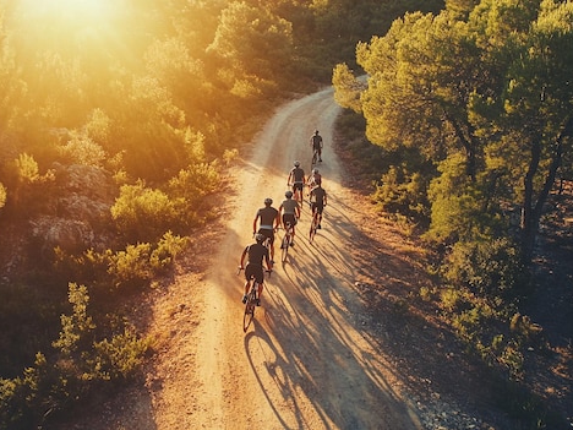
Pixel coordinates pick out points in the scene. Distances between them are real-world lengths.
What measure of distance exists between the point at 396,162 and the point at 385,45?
7.30 m

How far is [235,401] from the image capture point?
10.8 metres

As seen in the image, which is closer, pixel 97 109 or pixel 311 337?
pixel 311 337

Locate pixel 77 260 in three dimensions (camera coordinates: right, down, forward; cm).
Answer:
(-720, 156, 1551)

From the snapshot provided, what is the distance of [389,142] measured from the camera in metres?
22.5

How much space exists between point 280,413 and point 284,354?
191cm

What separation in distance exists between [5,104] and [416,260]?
1973 cm

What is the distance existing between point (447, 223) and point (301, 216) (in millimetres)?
5970

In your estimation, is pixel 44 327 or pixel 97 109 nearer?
pixel 44 327

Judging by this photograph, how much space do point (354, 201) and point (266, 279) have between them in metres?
9.39

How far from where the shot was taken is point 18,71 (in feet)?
80.0

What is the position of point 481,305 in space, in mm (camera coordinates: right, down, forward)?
(6609, 3081, 16241)

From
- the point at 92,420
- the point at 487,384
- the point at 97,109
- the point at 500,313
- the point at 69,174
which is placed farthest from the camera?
the point at 97,109

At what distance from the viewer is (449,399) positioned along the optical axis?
38.1ft

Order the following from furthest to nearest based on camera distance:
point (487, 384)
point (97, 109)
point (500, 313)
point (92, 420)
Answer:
point (97, 109), point (500, 313), point (487, 384), point (92, 420)

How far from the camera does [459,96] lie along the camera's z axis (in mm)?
19780

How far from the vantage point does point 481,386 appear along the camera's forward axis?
1242 centimetres

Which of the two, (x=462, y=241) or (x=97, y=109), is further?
(x=97, y=109)

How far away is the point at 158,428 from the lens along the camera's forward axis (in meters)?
10.1

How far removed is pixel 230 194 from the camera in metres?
23.0

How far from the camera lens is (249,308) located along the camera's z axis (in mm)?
12903

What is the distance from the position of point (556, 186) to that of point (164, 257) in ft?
65.0

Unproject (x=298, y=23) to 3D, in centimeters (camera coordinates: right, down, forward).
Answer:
(152, -2594, 6313)
